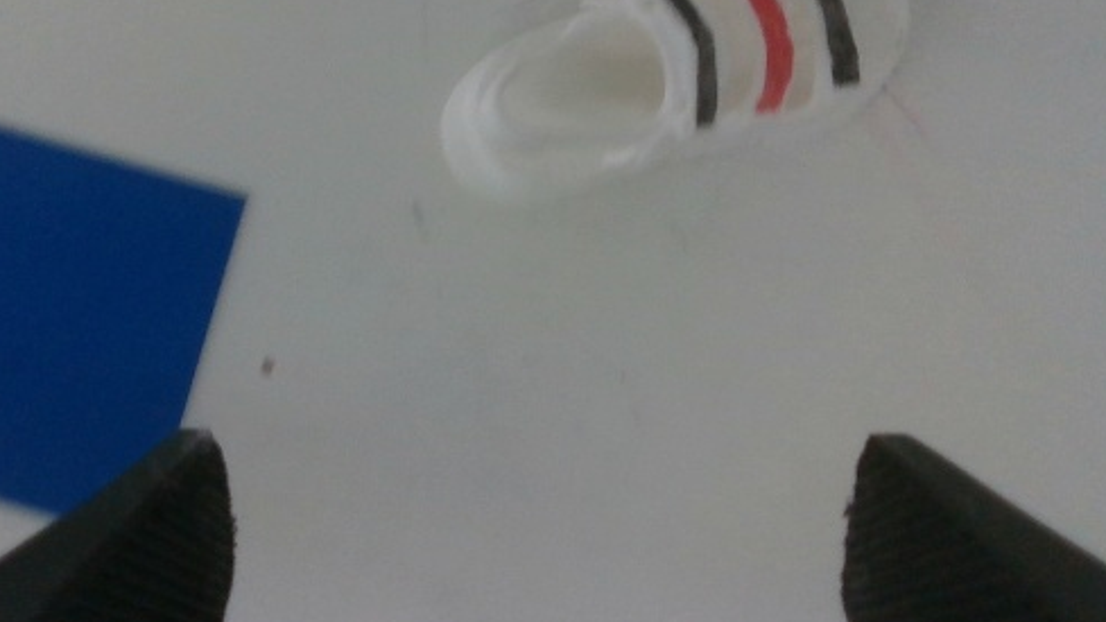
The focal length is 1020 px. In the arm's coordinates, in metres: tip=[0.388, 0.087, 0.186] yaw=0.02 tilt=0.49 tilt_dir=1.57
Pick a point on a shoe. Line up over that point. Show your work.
Shoe: pixel (690, 62)
Going straight down, the gripper lands at: (501, 436)
Error right in the image ≈ 0.044 m
Error up in the image ≈ 0.089 m
Image right, in the arm's axes = (cos(yaw), sin(yaw)) = (cos(0.02), sin(0.02)) = (1.000, 0.020)
Image up, in the arm's axes = (-sin(yaw), cos(yaw)) = (-0.020, 1.000)
Move = error right × image right + error up × image up = 0.044 × (1.000, 0.020) + 0.089 × (-0.020, 1.000) = (0.042, 0.090) m
New position = tip + move = (0.388, 0.087) + (0.042, 0.090) = (0.430, 0.177) m
Distance to move = √(0.042² + 0.090²) = 0.099 m
Lined up already (within 0.02 m)? 0.099 ≥ 0.02, so no
